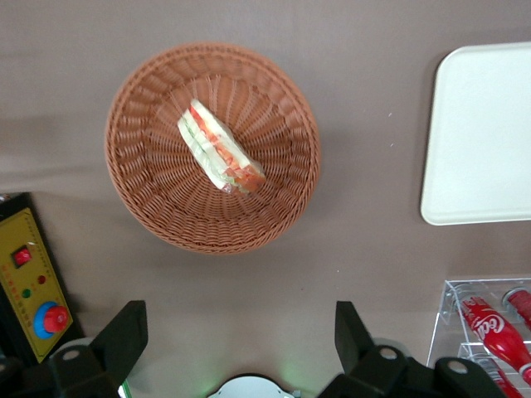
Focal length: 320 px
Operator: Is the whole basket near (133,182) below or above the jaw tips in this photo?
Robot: Above
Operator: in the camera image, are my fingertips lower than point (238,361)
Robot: Nope
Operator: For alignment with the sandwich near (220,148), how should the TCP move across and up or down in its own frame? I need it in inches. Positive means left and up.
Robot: 2, 3
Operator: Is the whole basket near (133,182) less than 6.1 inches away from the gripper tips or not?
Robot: Nope
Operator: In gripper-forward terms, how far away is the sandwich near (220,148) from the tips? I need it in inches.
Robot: 9
